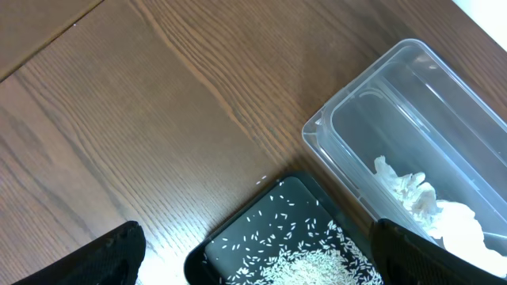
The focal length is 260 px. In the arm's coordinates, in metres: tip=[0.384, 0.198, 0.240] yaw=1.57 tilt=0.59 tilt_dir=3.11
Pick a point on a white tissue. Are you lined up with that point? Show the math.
White tissue: pixel (444, 217)
Where the gripper would land: (250, 192)
Gap right in the picture ≈ 0.227 m
Gap up in the picture ≈ -0.024 m
Picture right, in the arm's axes = (cos(yaw), sin(yaw)) = (cos(1.57), sin(1.57)) = (0.001, 1.000)
Picture up, in the arm's axes = (-sin(yaw), cos(yaw)) = (-1.000, 0.001)
Move = gap right × picture right + gap up × picture up = 0.227 × (0.001, 1.000) + (-0.024) × (-1.000, 0.001) = (0.024, 0.227) m
Goal = tip + move = (0.384, 0.198) + (0.024, 0.227) = (0.408, 0.425) m
Distance to move = √(0.024² + 0.227²) = 0.228 m
Lined up (within 0.02 m)? 0.228 ≥ 0.02, so no
